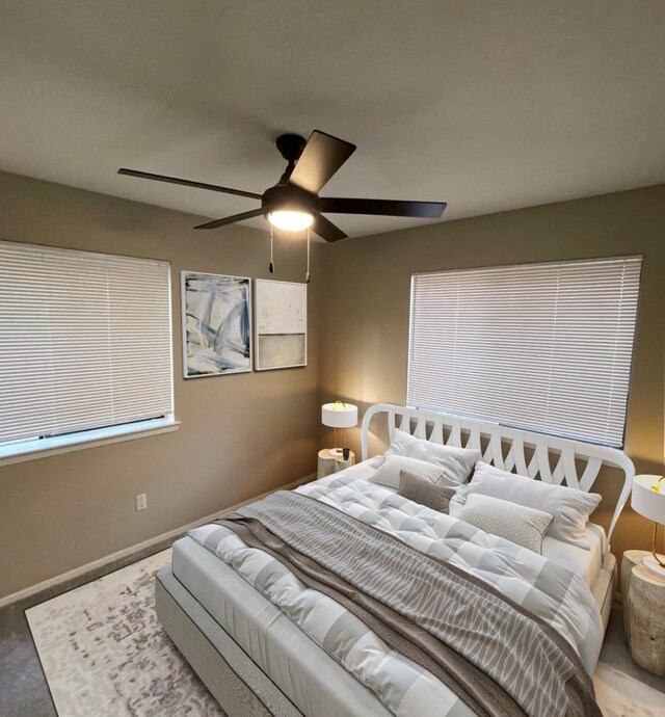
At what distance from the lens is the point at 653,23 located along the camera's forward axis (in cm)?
102

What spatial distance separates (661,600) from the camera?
186 centimetres

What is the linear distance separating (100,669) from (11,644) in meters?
0.59

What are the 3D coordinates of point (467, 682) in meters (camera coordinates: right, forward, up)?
(0.45, 1.22, -1.08)

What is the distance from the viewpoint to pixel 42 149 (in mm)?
1845

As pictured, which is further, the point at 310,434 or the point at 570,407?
the point at 310,434

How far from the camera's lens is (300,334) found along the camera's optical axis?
388 centimetres

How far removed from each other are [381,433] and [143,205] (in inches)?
111

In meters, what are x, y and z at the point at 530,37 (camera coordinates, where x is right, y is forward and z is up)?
(0.58, 1.08, 0.95)

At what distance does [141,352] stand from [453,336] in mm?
2516

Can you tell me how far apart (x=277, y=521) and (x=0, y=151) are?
2.44 meters

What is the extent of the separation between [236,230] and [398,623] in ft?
9.99

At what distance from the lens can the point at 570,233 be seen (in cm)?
249

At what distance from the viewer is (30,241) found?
2.26 meters

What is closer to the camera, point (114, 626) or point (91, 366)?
point (114, 626)

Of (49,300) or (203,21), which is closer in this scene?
(203,21)

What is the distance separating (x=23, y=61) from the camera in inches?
48.1

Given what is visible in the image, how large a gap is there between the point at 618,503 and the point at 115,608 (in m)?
3.21

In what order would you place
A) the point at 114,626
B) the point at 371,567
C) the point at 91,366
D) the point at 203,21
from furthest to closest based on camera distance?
the point at 91,366 > the point at 114,626 > the point at 371,567 > the point at 203,21

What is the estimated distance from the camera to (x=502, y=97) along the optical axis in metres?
1.37

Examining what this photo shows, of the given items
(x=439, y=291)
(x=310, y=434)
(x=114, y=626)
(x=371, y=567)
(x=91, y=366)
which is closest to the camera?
(x=371, y=567)

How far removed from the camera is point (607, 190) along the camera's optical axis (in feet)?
7.51

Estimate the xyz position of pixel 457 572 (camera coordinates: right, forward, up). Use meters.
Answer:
(0.58, 1.70, -0.99)
